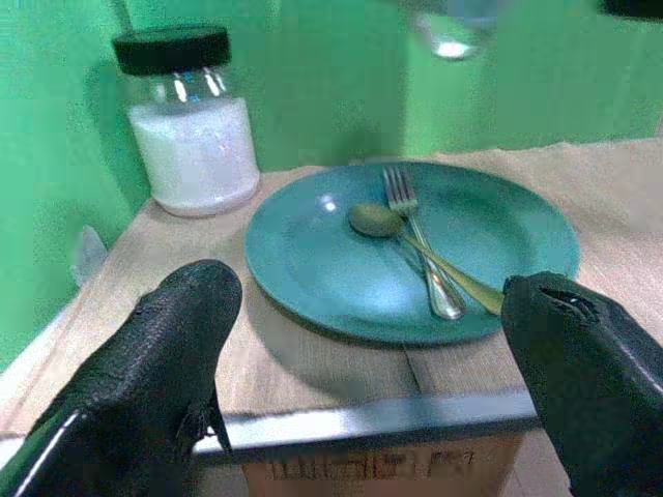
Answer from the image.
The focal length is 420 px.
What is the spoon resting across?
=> The fork, on the plate
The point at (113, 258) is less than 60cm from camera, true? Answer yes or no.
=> Yes.
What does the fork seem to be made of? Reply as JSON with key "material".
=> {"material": "metal"}
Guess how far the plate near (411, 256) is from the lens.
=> Its depth is about 30.0cm.
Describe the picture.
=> Two black gripper fingers reach toward a table holding a teal plate with a fork and spoon on it, beside a clear jar of white contents with a black lid, against a green background.
